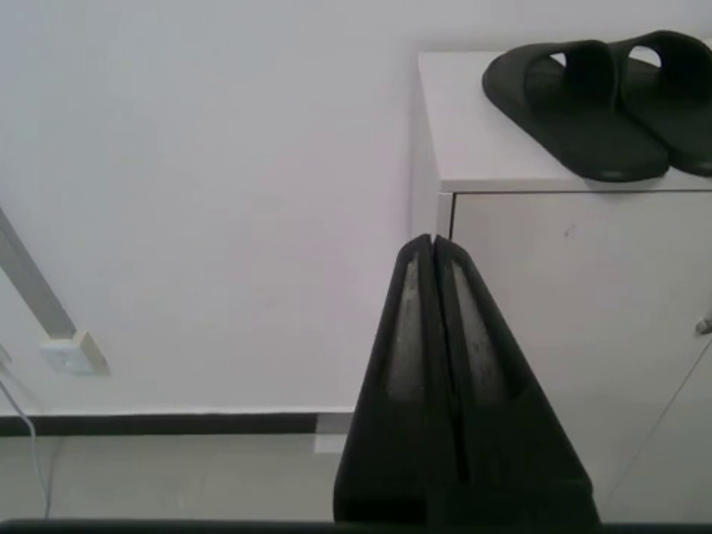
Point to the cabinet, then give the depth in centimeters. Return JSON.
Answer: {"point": [588, 327], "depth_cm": 37}
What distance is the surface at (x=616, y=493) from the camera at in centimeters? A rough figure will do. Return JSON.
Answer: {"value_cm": 58}
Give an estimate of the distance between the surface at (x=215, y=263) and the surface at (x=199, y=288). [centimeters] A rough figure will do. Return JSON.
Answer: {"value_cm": 6}
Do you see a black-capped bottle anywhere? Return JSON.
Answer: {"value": false}
